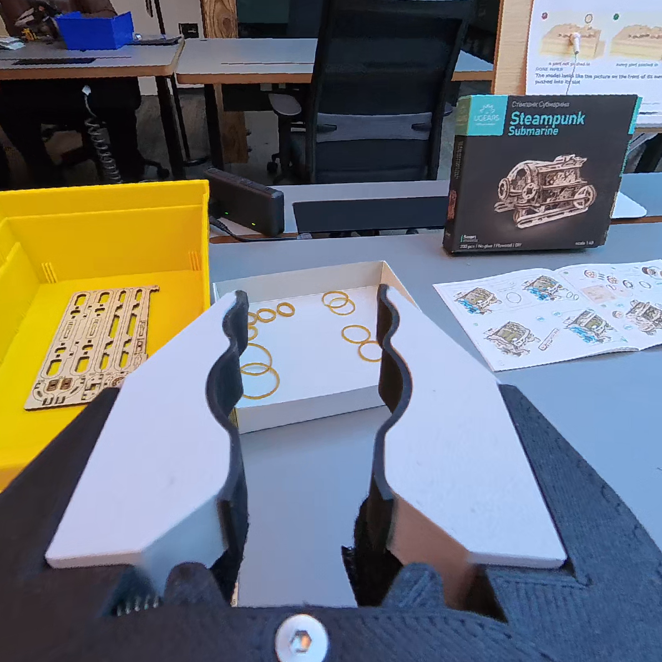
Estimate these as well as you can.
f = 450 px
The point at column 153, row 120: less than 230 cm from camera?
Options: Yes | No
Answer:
No
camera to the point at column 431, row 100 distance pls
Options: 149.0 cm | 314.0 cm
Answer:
149.0 cm
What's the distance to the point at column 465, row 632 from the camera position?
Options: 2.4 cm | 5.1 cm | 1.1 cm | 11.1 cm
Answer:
5.1 cm
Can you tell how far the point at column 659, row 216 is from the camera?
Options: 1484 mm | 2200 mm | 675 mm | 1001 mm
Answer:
675 mm
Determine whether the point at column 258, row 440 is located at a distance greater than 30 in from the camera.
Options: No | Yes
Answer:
No
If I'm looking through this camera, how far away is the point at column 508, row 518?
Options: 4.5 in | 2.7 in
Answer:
2.7 in
